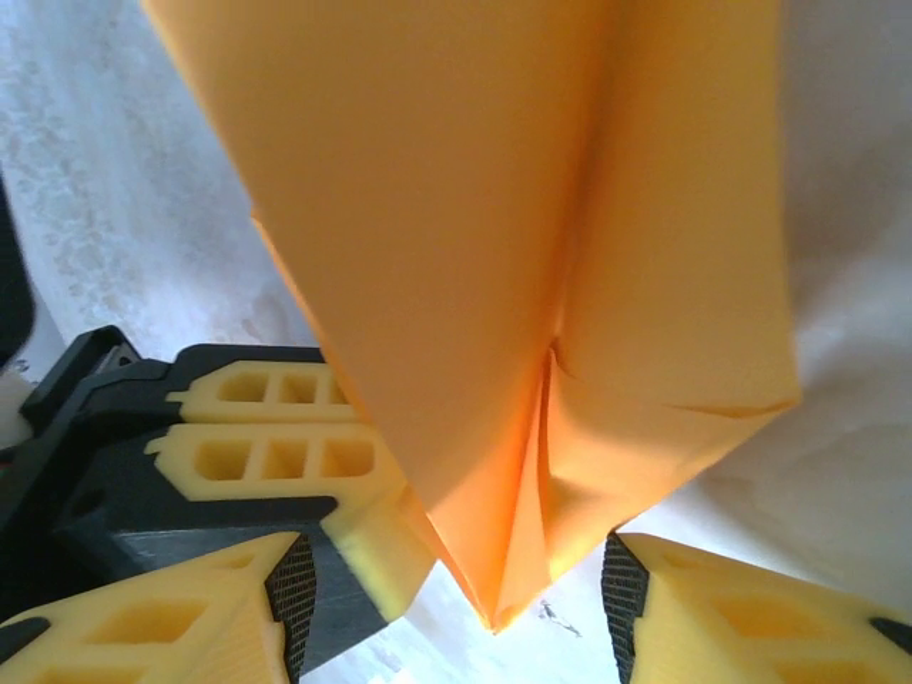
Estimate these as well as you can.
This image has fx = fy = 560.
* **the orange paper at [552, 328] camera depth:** 9.7cm
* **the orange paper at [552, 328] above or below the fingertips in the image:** above
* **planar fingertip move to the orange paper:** 1.6cm right; 3.3cm up
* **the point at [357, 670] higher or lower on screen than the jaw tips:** lower
